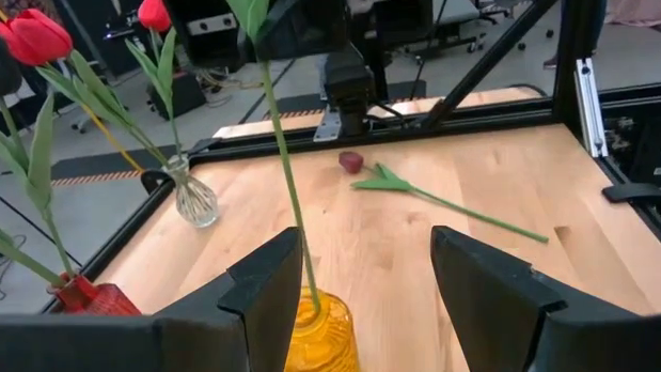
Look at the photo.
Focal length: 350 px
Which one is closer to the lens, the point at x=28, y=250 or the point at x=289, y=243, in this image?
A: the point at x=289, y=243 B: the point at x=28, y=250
A
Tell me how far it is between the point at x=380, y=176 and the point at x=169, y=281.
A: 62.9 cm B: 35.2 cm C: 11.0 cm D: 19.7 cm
B
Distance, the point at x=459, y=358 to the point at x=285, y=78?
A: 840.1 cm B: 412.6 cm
B
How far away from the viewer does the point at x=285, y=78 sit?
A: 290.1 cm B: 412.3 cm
B
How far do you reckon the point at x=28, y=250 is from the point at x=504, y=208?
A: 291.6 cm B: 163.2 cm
A
